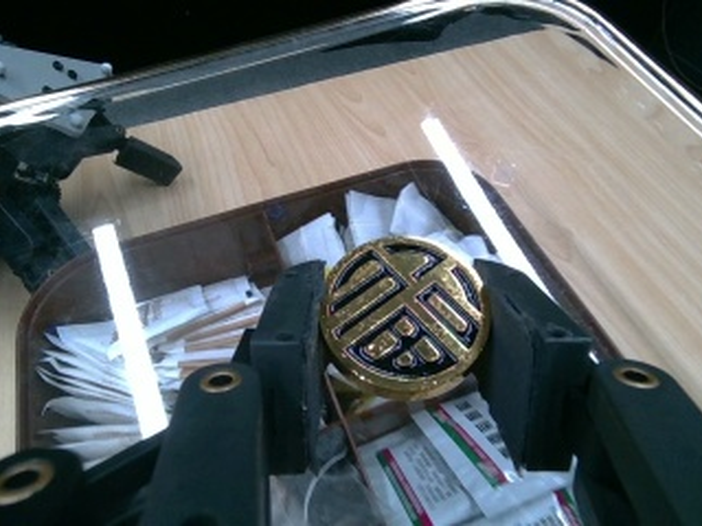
distance from the sachets at (167,329) to pixel (91,226) = 14.0 cm
distance from pixel (128,435) to pixel (123,307) = 8.1 cm
distance from pixel (238,502) to pixel (663,384) = 5.7 cm
distance from pixel (643,31) to pixel (170,465) = 167.7 cm
camera depth of pixel (663,384) = 6.5 cm
the sachets at (167,329) z distance from camera = 24.7 cm
closest between pixel (643,31) and pixel (128,435) = pixel (128,435)
